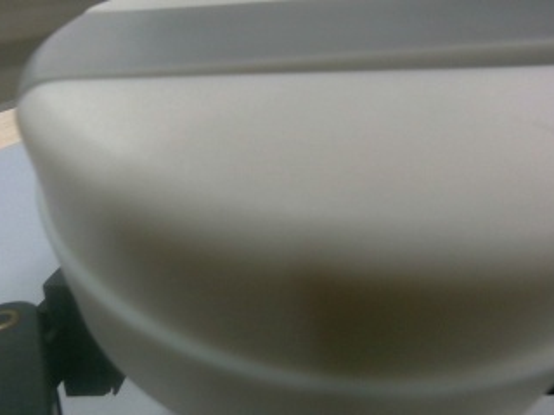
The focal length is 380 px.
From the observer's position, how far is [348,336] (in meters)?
0.052

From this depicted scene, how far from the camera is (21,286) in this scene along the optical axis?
0.153m

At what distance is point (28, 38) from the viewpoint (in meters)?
1.146

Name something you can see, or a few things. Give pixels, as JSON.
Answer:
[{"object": "lid", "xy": [328, 215]}]

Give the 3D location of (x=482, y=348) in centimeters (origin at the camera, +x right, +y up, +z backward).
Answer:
(3.0, -2.1, -5.6)

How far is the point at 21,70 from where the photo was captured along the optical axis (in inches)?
46.02

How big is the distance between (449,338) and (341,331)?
0.052 feet

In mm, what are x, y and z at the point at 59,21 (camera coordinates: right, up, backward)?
(-713, 611, -1195)

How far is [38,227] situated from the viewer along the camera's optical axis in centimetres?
17.9

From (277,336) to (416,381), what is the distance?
0.021 m

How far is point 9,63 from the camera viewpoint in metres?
1.132

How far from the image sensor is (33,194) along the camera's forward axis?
0.197m

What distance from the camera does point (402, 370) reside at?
53 mm

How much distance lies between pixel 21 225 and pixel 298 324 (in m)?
0.181

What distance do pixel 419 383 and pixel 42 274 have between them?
0.527 ft
